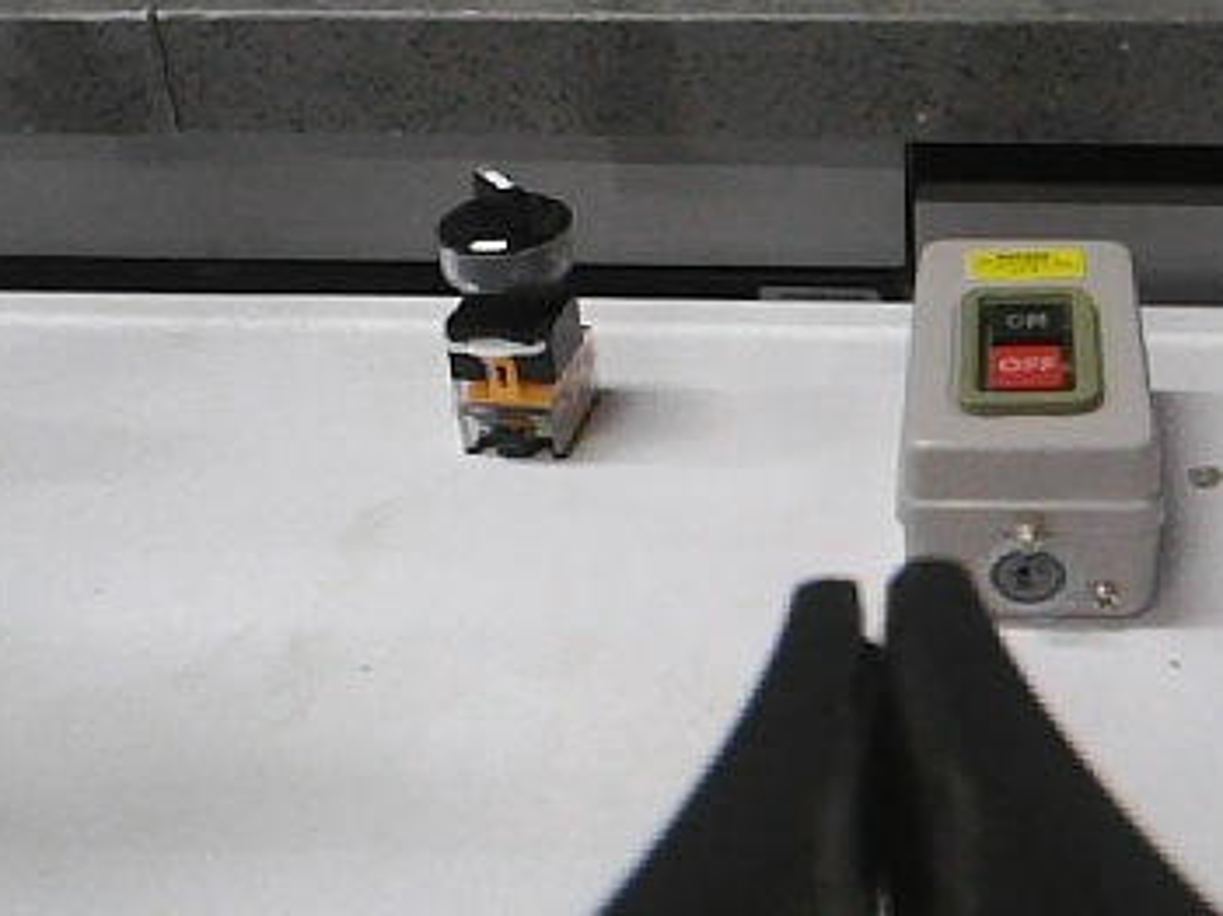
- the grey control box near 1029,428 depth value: 38 centimetres
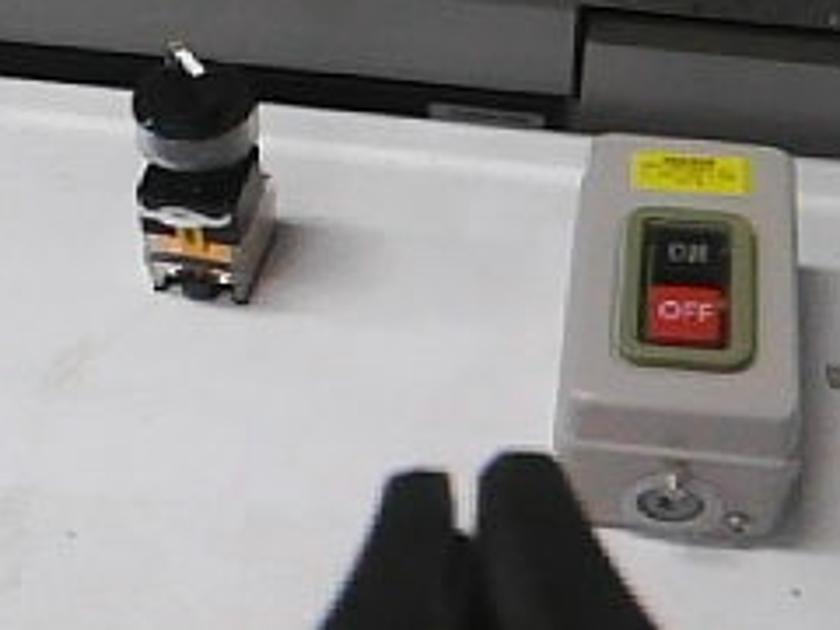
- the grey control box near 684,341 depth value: 42 centimetres
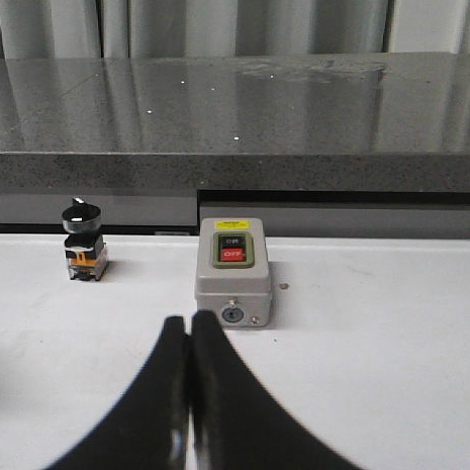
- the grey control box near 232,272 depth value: 38 centimetres
